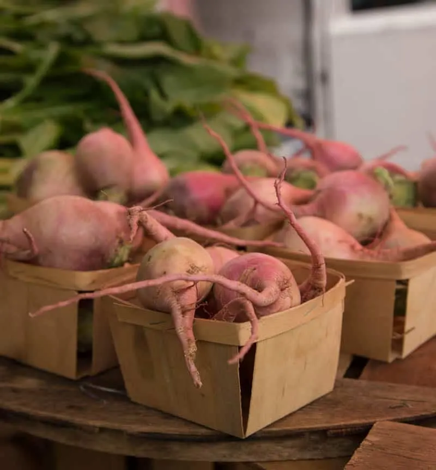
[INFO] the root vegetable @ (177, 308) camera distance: 61.1 centimeters
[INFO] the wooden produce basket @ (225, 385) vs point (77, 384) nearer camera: The wooden produce basket @ (225, 385)
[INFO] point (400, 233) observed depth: 77.0 centimeters
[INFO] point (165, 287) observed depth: 62.4 centimeters
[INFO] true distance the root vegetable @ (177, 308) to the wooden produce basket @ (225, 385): 5.7 centimeters
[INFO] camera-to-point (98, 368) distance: 72.8 centimeters
